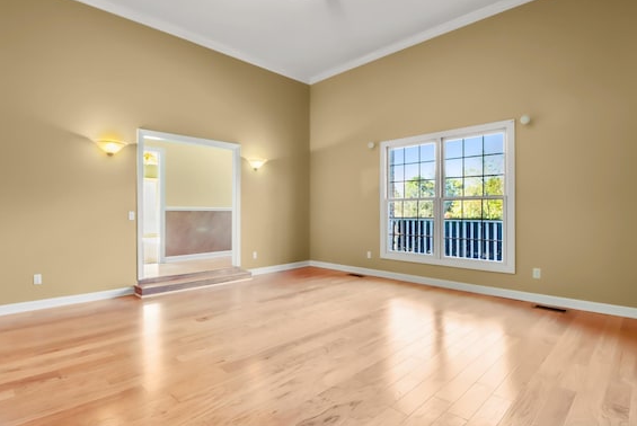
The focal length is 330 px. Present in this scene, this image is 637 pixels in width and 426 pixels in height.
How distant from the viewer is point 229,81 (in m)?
5.65

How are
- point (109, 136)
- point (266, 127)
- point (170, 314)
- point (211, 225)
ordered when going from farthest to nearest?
point (211, 225) → point (266, 127) → point (109, 136) → point (170, 314)

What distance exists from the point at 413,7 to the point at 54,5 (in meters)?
4.46

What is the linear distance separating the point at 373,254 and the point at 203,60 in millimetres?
4288

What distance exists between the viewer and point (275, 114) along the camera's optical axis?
6.36 m

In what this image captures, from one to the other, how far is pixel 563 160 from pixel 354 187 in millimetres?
3113

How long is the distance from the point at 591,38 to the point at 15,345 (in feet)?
21.5

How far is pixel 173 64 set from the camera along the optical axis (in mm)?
4943

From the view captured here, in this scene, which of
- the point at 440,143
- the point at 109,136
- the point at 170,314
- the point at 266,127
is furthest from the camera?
the point at 266,127

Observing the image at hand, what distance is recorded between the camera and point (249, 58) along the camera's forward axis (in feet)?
19.3

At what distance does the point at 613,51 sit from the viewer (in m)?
3.79

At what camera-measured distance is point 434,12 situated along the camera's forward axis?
4.70 m

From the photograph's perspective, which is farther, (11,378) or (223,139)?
(223,139)

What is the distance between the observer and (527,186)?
4345 mm

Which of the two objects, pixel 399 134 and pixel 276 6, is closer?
pixel 276 6

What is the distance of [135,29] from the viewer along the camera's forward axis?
4557mm

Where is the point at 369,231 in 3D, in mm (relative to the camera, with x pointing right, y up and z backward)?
(892, -337, -6006)

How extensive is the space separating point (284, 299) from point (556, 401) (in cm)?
296

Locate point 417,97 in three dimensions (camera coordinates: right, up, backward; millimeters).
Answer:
(1553, 1821, -5374)

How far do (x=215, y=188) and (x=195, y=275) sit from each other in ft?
11.0

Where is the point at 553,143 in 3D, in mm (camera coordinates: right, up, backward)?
(2803, 829, -4149)

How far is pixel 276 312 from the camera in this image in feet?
12.3

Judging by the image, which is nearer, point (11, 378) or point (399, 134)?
point (11, 378)
